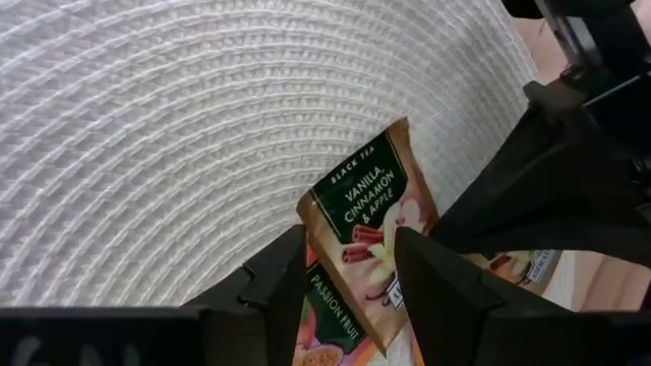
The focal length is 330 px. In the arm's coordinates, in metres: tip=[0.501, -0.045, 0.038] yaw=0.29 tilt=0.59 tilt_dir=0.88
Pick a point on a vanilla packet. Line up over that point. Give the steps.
Vanilla packet: at (367, 203)
Going straight down, the gripper lands at: (330, 234)
Offset right in the image ≈ 0.017 m
Offset up in the image ≈ 0.011 m
Image right, in the arm's axes = (cos(yaw), sin(yaw)) = (cos(0.29), sin(0.29)) = (0.958, 0.286)
Image up, in the arm's axes = (-sin(yaw), cos(yaw)) = (-0.286, 0.958)
Move = offset right × image right + offset up × image up = 0.017 × (0.958, 0.286) + 0.011 × (-0.286, 0.958) = (0.013, 0.015) m
Target = tip + move = (0.501, -0.045) + (0.013, 0.015) = (0.514, -0.030) m
Length of the move = √(0.013² + 0.015²) = 0.01985 m
Lined up already (within 0.02 m)? 0.01985 < 0.02, so yes
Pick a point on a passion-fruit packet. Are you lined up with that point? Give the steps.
Passion-fruit packet: at (324, 324)
Going straight down, the gripper lands at: (330, 234)
Offset right in the image ≈ -0.002 m
Offset up in the image ≈ -0.036 m
Image right, in the arm's axes = (cos(yaw), sin(yaw)) = (cos(0.29), sin(0.29)) = (0.958, 0.286)
Image up, in the arm's axes = (-sin(yaw), cos(yaw)) = (-0.286, 0.958)
Move = offset right × image right + offset up × image up = -0.002 × (0.958, 0.286) + (-0.036) × (-0.286, 0.958) = (0.008, -0.035) m
Target = tip + move = (0.501, -0.045) + (0.008, -0.035) = (0.509, -0.080) m
Length of the move = √(0.008² + (-0.035)²) = 0.036 m
Lined up (within 0.02 m)? 0.036 ≥ 0.02, so no
